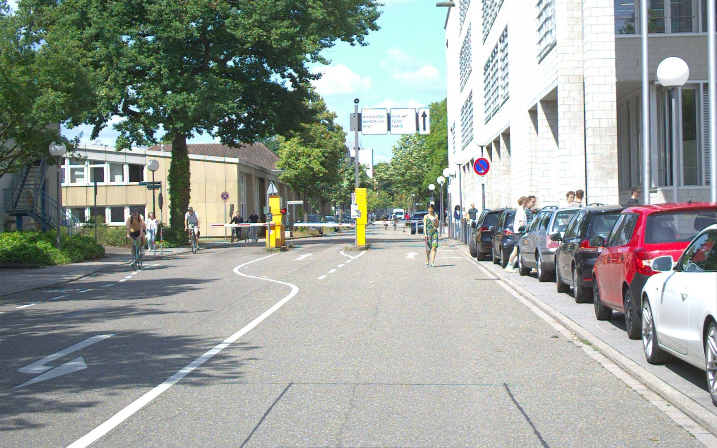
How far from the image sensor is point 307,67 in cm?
5991

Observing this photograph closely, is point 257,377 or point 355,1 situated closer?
point 257,377

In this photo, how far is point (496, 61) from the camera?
66.2 metres

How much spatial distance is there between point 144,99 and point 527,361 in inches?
1727

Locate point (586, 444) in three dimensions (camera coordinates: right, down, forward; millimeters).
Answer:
(1532, 1485, 8522)

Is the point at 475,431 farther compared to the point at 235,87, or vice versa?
the point at 235,87

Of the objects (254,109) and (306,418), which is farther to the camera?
(254,109)

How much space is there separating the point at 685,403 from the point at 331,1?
1922 inches

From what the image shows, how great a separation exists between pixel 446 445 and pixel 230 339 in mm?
7530

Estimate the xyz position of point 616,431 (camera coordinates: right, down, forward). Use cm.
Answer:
(184, 149, 906)

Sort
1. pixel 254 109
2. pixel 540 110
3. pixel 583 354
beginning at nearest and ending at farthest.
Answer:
pixel 583 354 → pixel 540 110 → pixel 254 109

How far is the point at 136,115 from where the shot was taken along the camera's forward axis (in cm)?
5768

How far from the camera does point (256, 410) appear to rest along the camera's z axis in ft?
33.3

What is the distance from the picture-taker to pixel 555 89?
39643 mm

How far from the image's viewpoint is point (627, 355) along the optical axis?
13498mm

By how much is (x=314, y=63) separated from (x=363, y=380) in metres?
54.3

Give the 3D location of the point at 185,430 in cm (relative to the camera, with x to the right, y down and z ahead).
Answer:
(-122, 150, 912)

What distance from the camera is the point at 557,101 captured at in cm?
4087

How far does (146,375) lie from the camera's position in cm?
1236

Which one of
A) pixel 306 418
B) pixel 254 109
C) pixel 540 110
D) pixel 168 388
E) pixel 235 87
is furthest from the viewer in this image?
pixel 254 109

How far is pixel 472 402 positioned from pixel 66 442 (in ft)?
11.1

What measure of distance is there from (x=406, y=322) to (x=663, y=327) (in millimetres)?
6143

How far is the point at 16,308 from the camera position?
23069 mm
